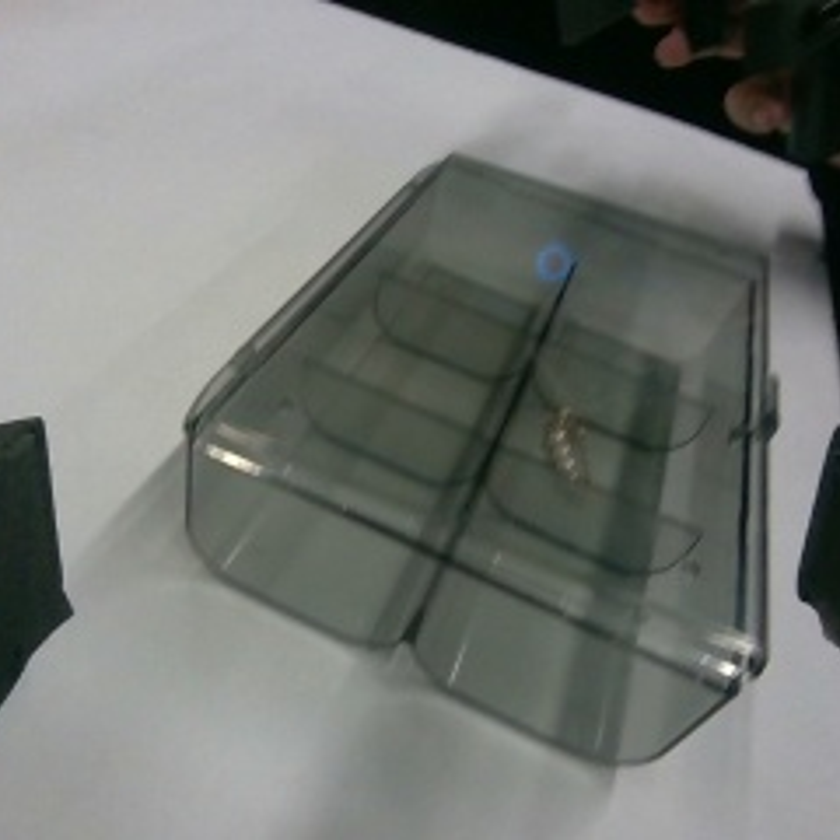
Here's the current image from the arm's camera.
> How wide is the box near x=432, y=358, so I know how far to open the claw?
5.1 inches
> how far away is the box near x=432, y=358 from the camera in this shot
10.8 inches
